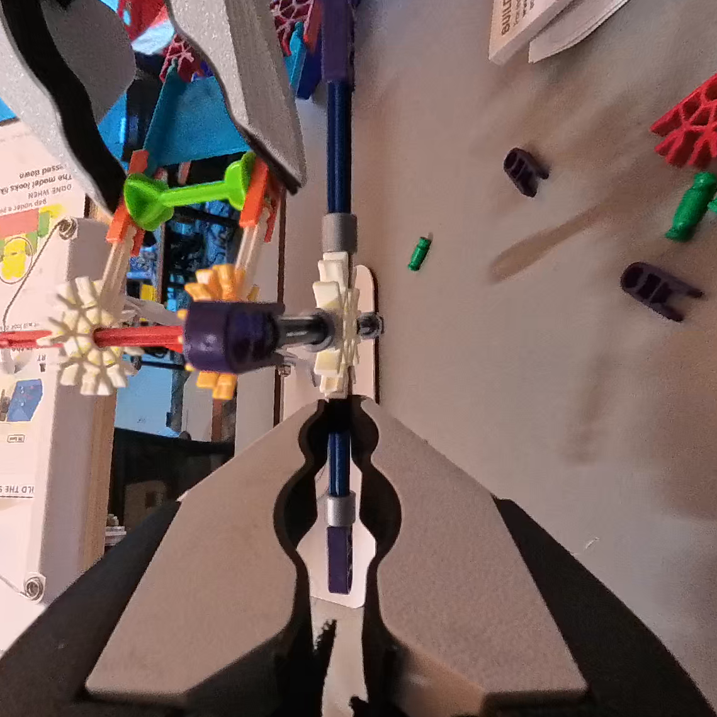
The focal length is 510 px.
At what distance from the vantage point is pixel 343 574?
0.468 ft

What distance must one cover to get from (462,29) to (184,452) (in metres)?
1.302

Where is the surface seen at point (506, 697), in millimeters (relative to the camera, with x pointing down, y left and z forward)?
(43, -18, 56)

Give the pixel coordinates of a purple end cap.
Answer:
(228, 335)

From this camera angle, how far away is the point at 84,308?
0.548 feet

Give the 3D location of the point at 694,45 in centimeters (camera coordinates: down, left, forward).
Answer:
(-8.8, -10.0, 17.9)

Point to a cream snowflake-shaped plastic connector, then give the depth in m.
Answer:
[335,371], 0.130 m

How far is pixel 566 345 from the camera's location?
0.639 ft

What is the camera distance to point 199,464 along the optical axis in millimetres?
1422

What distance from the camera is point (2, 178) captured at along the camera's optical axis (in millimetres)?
339

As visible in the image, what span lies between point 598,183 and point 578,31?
0.203 feet

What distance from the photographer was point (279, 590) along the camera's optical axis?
7.1cm

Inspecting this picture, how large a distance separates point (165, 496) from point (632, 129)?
1352 mm

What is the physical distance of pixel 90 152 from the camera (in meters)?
0.182

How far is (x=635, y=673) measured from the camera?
60mm

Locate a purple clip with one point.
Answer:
(337, 22)

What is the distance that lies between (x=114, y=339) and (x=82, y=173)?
57 millimetres

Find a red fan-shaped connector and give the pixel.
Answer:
(703,114)
